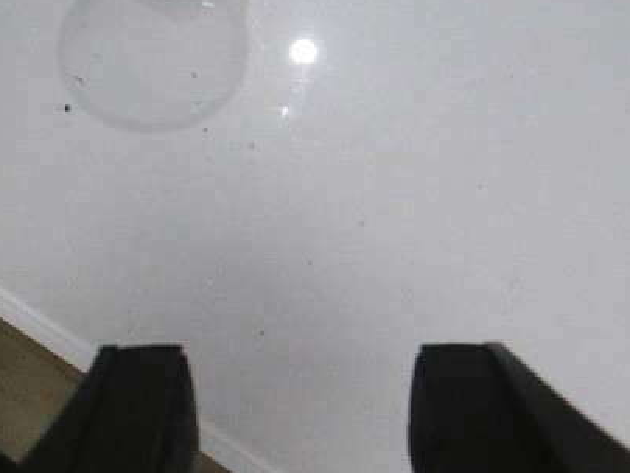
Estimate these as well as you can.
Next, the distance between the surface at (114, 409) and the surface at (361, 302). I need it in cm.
approximately 24.5 cm
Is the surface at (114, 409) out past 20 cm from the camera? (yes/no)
no
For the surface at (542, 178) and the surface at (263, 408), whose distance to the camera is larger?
the surface at (542, 178)
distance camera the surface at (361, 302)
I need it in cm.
approximately 33.8 cm
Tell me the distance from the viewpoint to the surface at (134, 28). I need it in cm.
approximately 37.1 cm
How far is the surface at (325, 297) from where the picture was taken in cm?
approximately 33.7 cm
